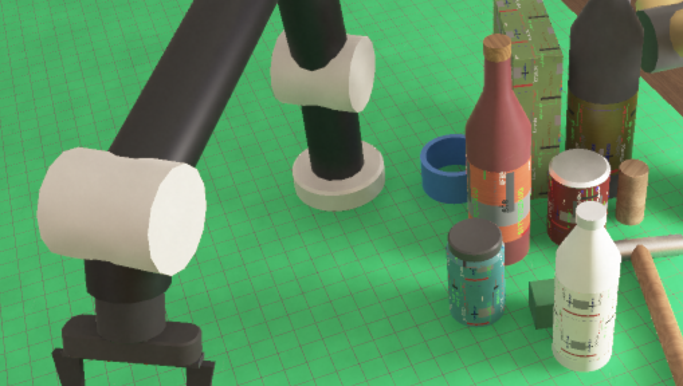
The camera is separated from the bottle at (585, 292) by 1012 millimeters.
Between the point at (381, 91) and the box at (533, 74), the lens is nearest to the box at (533, 74).
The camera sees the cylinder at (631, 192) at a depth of 1226 millimeters.
